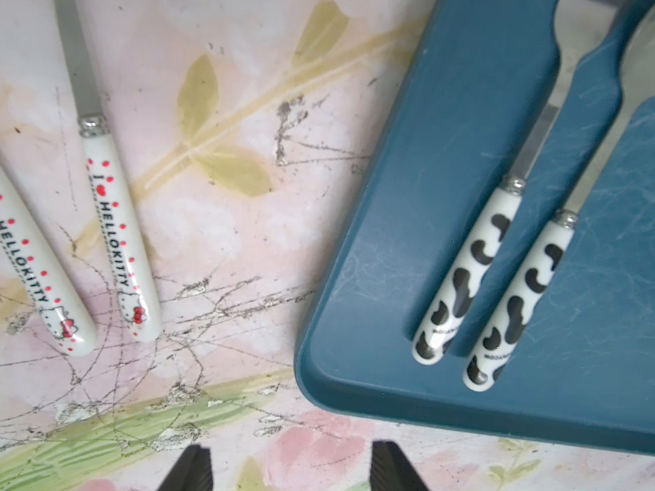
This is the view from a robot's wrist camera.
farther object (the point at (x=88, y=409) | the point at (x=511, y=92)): the point at (x=88, y=409)
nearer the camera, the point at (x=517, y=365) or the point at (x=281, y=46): the point at (x=281, y=46)
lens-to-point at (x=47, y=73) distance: 11.7 cm
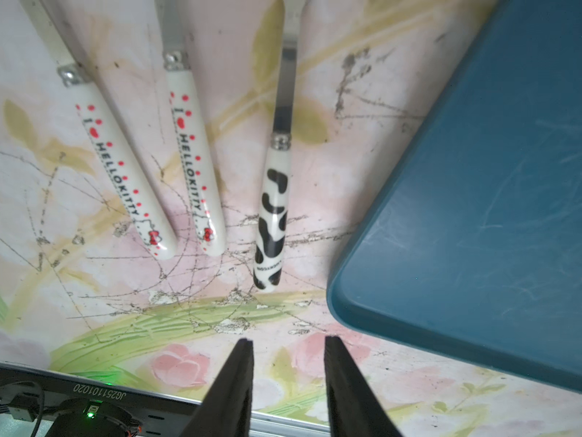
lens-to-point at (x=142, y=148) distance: 11.0 cm
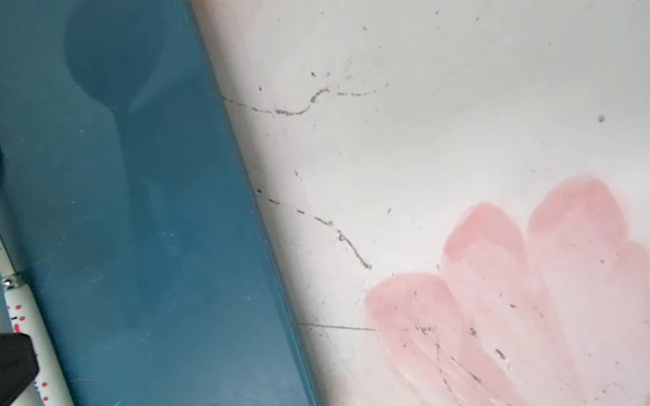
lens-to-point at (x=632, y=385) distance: 16.5 cm
